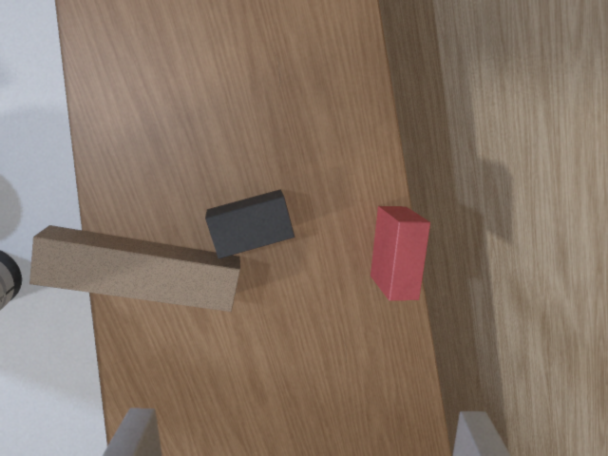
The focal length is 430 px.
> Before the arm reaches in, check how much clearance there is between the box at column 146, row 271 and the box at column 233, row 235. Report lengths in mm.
5 mm
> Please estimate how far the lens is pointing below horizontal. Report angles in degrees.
71 deg
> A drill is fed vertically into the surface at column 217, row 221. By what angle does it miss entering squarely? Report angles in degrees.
1 deg
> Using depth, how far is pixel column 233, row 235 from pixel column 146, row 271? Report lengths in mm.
76 mm
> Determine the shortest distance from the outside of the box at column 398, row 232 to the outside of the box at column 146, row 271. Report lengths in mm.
127 mm
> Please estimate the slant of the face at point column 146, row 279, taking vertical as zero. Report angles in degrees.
90 deg
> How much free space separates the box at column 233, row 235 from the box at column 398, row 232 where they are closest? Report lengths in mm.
81 mm
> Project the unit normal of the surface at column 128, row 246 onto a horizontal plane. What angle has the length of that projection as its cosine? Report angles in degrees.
0 deg
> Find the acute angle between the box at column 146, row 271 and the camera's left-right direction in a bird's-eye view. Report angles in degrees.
13 deg
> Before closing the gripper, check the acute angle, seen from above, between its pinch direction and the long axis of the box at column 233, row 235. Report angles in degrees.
14 deg
